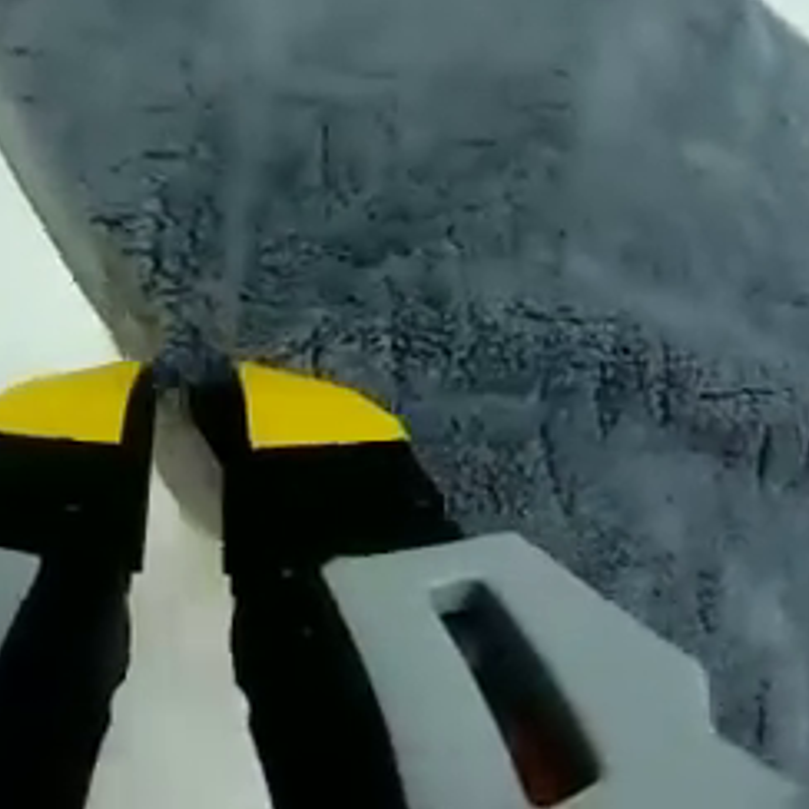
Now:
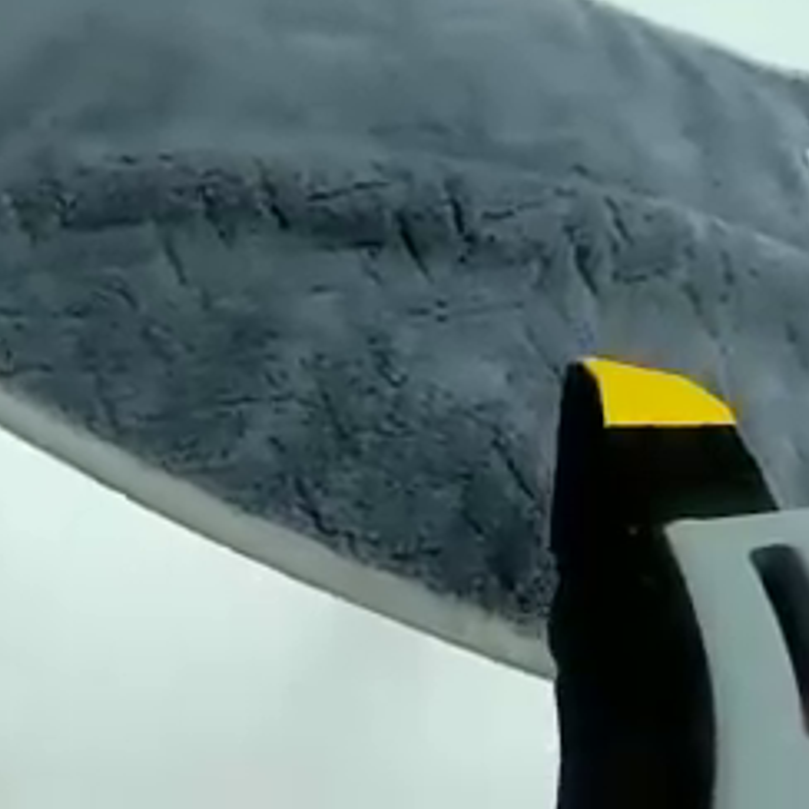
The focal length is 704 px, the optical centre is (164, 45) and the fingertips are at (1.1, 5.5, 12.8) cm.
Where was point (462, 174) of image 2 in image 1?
out of view
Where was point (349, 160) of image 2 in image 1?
[744, 356]
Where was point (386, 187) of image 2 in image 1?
[769, 397]
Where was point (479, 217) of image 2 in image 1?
out of view
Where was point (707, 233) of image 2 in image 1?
out of view
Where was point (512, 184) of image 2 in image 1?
out of view
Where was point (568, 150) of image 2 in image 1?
out of view
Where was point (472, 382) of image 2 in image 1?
[761, 629]
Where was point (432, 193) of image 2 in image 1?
[805, 413]
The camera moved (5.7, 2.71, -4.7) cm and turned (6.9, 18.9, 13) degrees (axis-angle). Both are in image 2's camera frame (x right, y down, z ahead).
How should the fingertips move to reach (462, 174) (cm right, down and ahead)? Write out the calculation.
Same point in image 1: out of view, so can't triangulate
Depth ≈ 18.9 cm
Right of the camera ≈ 8.7 cm
Down from the camera ≈ 3.7 cm
From the fingertips = (right, down, depth) − fingertips = (8.7, 3.7, 18.9) − (1.1, 5.5, 12.8) = (7.6, -1.8, 6.1) cm
Would closing now pinch that exact spot? no
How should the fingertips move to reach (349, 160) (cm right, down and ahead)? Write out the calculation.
Same point in image 1: (744, 356)
Lens distortion: too large to triangulate
Depth ≈ 19.8 cm
Right of the camera ≈ 5.4 cm
Down from the camera ≈ 3.4 cm
From the fingertips = (right, down, depth) − fingertips = (5.4, 3.4, 19.8) − (1.1, 5.5, 12.8) = (4.3, -2.1, 7.0) cm
Would closing now pinch that exact spot? no
